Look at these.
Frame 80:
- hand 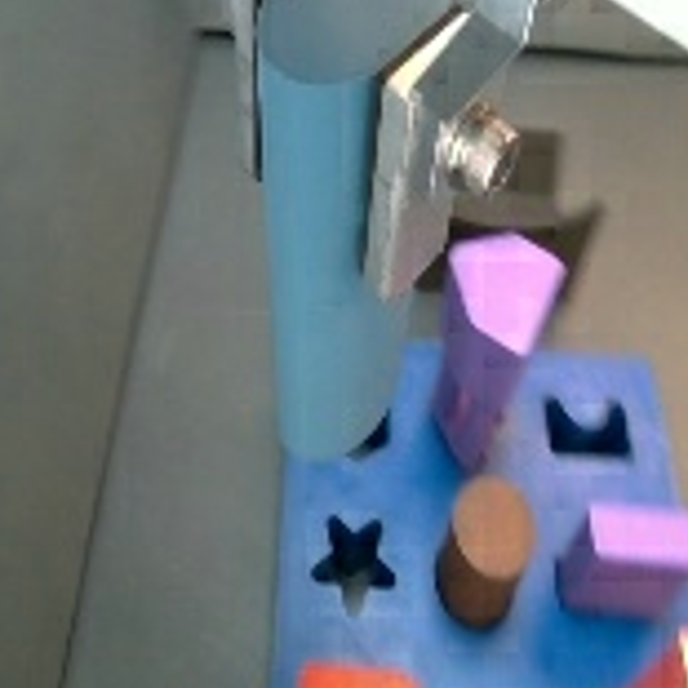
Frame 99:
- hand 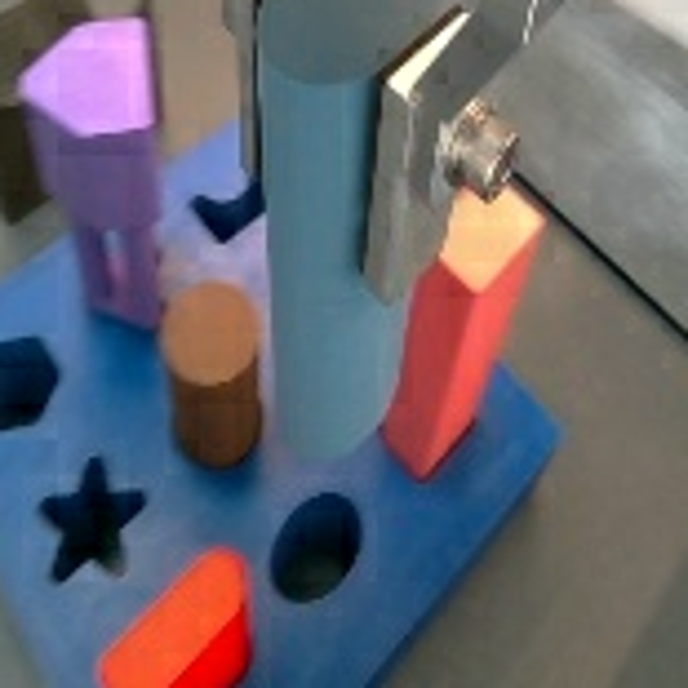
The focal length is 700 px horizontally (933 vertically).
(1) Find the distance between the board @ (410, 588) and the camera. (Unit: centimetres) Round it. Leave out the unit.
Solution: 29
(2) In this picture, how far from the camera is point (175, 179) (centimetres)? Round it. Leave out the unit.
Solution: 39
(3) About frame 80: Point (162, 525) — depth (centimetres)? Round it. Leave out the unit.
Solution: 44
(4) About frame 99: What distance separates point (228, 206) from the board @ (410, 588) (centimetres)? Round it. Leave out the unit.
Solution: 19
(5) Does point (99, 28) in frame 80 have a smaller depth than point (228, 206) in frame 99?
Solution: no
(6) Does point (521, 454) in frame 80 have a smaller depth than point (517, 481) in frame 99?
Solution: no
